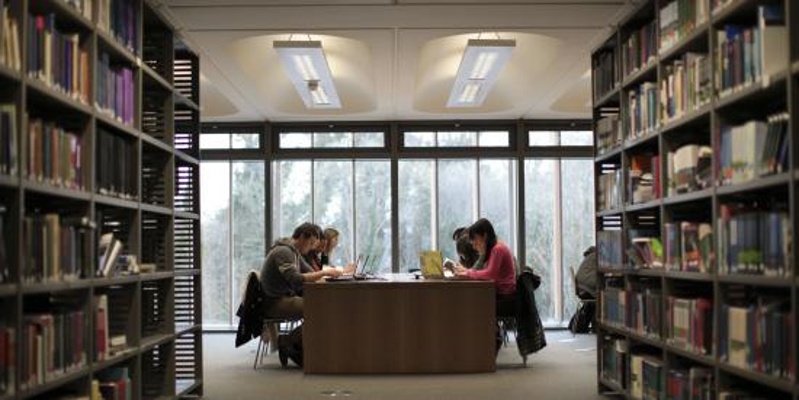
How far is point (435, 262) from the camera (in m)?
7.762
